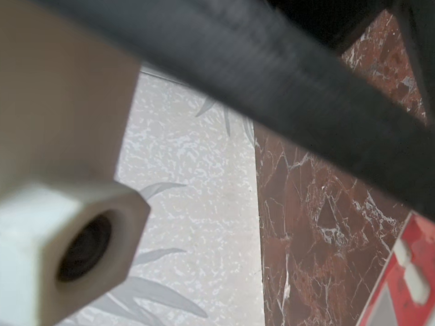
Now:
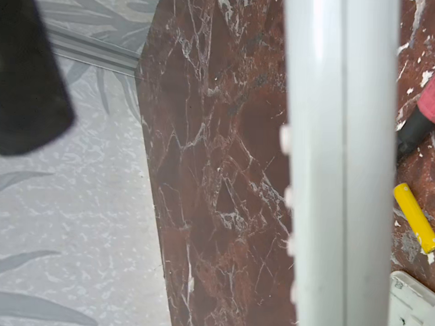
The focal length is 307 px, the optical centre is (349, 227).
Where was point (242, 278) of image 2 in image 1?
[339, 291]
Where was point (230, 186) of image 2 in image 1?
[332, 204]
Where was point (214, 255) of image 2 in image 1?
[312, 267]
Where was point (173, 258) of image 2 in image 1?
[272, 266]
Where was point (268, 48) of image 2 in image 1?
[382, 77]
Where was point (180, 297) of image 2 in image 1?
[276, 302]
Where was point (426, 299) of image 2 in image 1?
out of view
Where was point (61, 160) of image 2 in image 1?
[193, 174]
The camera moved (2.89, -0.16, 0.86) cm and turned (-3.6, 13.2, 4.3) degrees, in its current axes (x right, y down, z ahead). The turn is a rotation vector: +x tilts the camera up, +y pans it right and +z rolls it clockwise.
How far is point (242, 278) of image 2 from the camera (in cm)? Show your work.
Same point in image 1: (339, 291)
Lens distortion: small
Corrected for the turn = (339, 291) rotated by (3.6, -13.2, -4.3) degrees = (271, 276)
Parallax in x = 271 - 242 = 29 px
Pixels from centre = 271 - 349 = -78 px
Depth = (focal length × move right - pixels from centre × move ahead) / parallax = (307 × 2.89 - (-78) × 0.86) / 29 = (887.23 - (-67.08)) / 29 = 954.31 / 29 = 32.9 cm
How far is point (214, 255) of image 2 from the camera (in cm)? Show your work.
Same point in image 1: (312, 267)
Lens distortion: small
Corrected for the turn = (312, 267) rotated by (3.6, -13.2, -4.3) degrees = (240, 255)
Parallax in x = 240 - 214 = 26 px
Pixels from centre = 240 - 349 = -109 px
Depth = (focal length × move right - pixels from centre × move ahead) / parallax = (307 × 2.89 - (-109) × 0.86) / 26 = (887.23 - (-93.74)) / 26 = 980.97 / 26 = 37.7 cm
